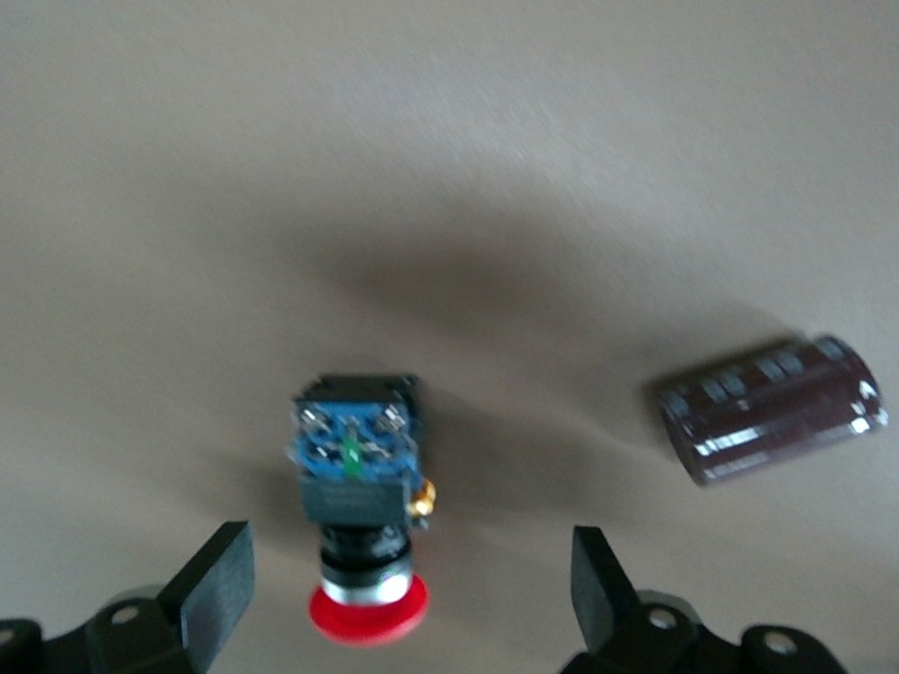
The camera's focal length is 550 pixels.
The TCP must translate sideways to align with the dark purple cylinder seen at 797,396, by 10.7 cm to the right.
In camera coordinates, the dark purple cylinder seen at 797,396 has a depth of 15.1 cm.
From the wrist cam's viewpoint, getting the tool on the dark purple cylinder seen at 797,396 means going up.
